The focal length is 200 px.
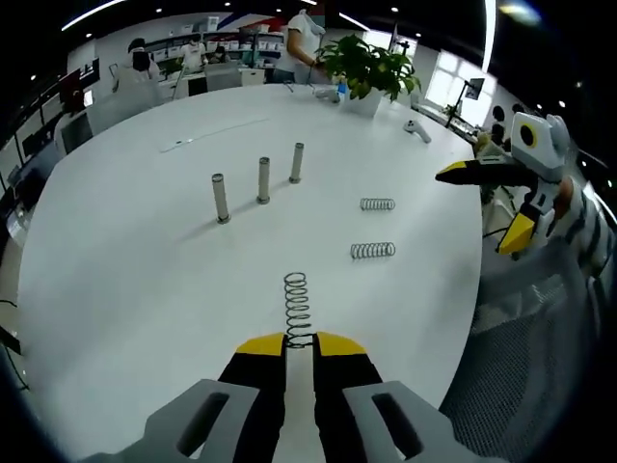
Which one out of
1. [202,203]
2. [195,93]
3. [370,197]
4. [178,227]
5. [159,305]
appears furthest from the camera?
[195,93]

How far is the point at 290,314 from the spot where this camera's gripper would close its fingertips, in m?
0.053

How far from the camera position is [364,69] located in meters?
0.496

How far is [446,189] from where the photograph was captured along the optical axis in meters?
0.378

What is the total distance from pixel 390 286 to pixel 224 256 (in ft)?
0.571

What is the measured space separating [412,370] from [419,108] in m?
3.614

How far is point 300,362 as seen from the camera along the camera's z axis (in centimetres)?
14.1

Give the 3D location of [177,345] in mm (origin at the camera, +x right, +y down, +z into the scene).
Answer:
(-105, 87, 129)

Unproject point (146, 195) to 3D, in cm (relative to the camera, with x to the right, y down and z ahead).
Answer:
(-23.6, -6.7, 23.2)

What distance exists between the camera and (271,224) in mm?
228

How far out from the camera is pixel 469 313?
0.184 m

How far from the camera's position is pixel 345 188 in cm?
29.6

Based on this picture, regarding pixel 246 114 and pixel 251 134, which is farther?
pixel 246 114

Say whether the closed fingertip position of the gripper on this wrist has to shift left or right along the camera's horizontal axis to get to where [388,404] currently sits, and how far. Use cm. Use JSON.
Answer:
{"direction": "right", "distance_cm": 2.3}

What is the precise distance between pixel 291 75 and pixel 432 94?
15.348 feet

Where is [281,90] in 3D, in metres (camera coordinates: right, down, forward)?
(-0.112, -0.754, 0.819)

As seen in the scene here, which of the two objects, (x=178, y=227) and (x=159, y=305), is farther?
(x=178, y=227)

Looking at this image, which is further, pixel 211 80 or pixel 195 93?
pixel 195 93

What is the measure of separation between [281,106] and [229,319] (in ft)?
2.178

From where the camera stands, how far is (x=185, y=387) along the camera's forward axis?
109 millimetres

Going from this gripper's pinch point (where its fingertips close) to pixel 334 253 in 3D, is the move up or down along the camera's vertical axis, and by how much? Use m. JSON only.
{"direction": "up", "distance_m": 0.045}

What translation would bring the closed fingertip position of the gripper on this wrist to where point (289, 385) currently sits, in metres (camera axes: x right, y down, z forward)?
(-0.015, 0.052, 0.012)

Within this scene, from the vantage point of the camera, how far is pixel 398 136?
0.561 m

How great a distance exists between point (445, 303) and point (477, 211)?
0.327 meters

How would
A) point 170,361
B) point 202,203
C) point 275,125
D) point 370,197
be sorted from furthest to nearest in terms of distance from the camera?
point 275,125, point 370,197, point 202,203, point 170,361

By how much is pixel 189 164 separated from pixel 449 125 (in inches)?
125.81

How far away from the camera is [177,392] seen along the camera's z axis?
0.104 m
